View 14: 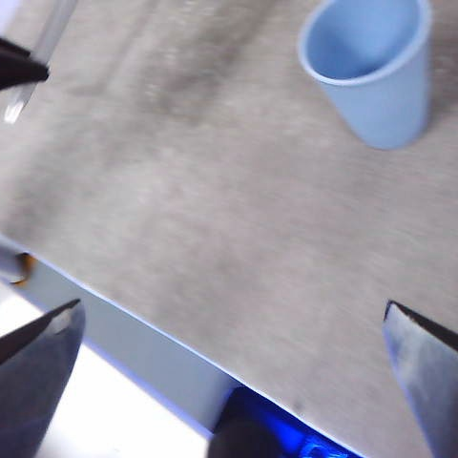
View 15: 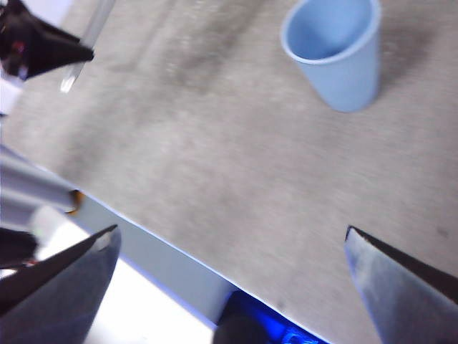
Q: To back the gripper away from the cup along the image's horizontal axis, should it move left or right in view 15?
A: Left.
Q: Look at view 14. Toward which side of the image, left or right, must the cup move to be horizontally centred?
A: Left.
